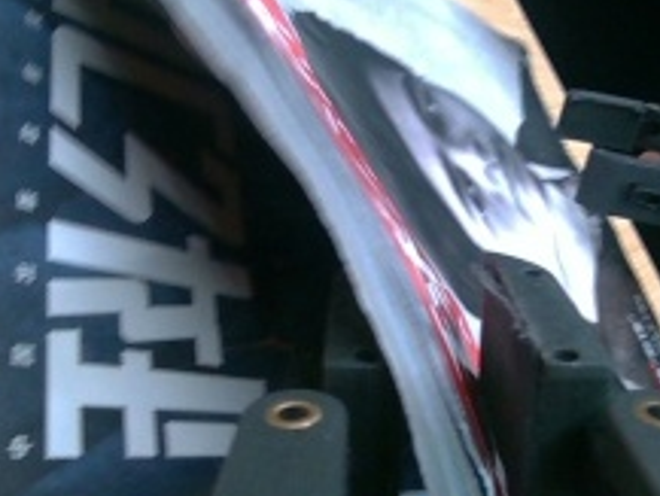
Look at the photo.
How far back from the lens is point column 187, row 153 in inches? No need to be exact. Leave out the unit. 6
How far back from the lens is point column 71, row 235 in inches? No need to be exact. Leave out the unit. 4
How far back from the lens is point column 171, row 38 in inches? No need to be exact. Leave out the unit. 6
